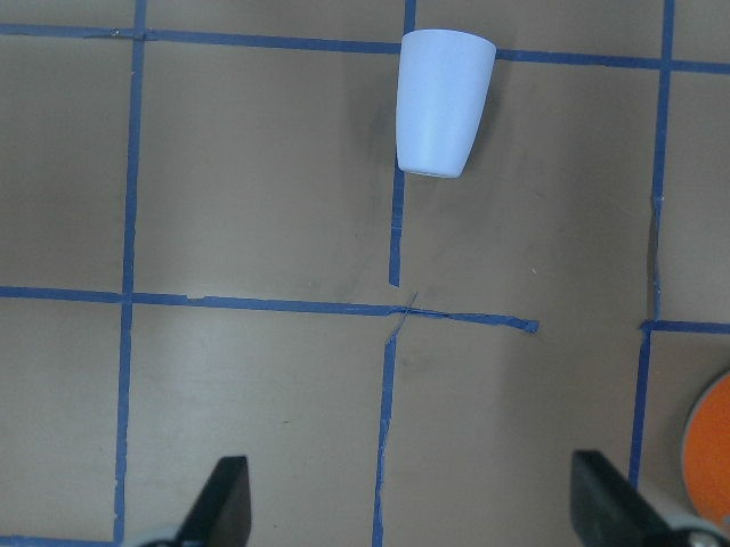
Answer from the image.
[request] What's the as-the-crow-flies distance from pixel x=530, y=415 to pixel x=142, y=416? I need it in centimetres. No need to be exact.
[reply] Approx. 36 centimetres
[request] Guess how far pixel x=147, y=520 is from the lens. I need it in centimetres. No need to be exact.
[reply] Approx. 49 centimetres
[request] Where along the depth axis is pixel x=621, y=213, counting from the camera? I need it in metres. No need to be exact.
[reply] Approx. 0.48 metres
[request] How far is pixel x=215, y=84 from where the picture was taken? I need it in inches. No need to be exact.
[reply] Approx. 19 inches
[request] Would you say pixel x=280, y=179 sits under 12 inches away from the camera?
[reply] No
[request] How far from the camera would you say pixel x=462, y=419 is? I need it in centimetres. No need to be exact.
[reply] Approx. 49 centimetres
